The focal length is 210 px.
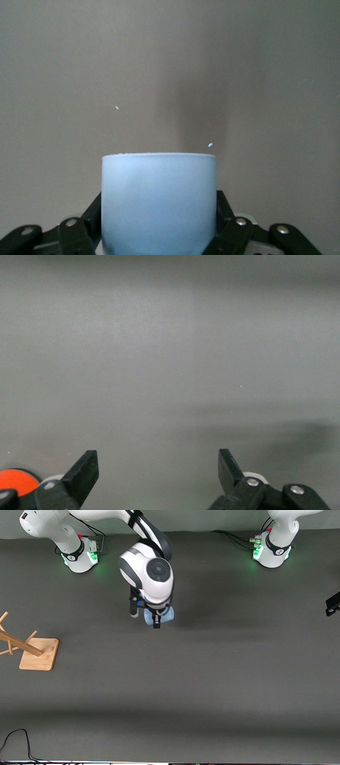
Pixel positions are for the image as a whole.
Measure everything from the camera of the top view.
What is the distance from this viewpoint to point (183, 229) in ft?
0.33

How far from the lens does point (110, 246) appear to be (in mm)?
107

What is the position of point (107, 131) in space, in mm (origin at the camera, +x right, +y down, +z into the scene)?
(-96, 4, 307)

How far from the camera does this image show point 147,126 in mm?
311

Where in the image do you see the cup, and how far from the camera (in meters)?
(159,202), 0.098 meters

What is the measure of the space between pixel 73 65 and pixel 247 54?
10.50 inches

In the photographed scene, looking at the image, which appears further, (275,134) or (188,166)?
(275,134)

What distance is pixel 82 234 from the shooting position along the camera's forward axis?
0.10 meters

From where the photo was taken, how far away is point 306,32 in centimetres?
32.9

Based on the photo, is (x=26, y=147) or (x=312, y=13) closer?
(x=26, y=147)

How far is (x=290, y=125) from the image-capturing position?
1.070ft

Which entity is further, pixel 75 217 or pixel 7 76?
pixel 7 76

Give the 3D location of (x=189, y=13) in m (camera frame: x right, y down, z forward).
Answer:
(0.028, -0.177, 0.316)

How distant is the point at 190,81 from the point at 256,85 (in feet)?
0.35

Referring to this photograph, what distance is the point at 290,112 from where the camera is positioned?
326 millimetres

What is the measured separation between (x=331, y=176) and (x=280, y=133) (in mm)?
111

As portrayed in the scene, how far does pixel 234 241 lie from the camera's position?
90 mm

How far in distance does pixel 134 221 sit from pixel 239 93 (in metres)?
0.27
